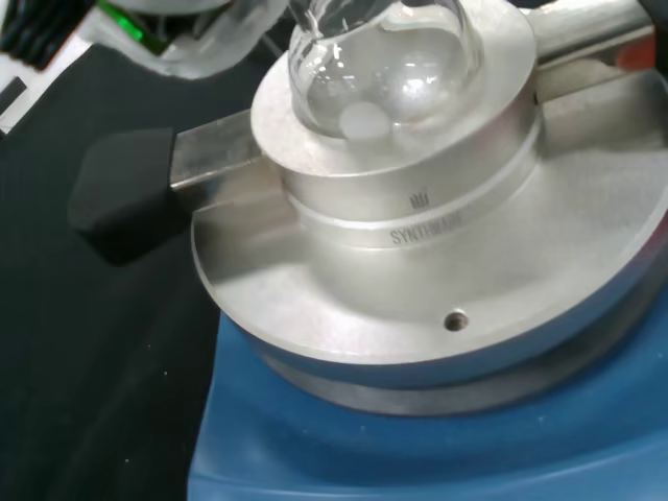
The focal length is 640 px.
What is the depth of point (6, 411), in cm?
31.0
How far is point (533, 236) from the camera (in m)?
0.156
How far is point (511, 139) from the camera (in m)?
0.155
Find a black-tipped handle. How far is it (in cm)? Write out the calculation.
Position in the image: (126, 192)
Edges: (68, 207), (171, 190)
Span in the image = sqrt((171 - 68)**2 + (207 - 190)**2) = 104 px
Real span ~ 3.0 cm
Distance = focal length * real span / span in the image = 640 * 3.0 / 104 = 18.5 cm
